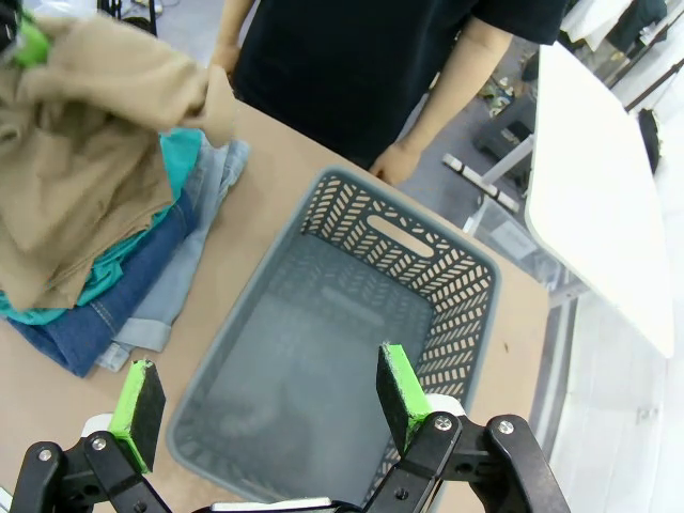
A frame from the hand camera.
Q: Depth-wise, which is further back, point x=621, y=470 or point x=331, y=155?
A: Point x=621, y=470 is deeper.
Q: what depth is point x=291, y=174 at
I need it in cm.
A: The camera is 50.7 centimetres from point x=291, y=174.
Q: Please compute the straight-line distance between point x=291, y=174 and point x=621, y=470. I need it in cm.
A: ~150.4 centimetres
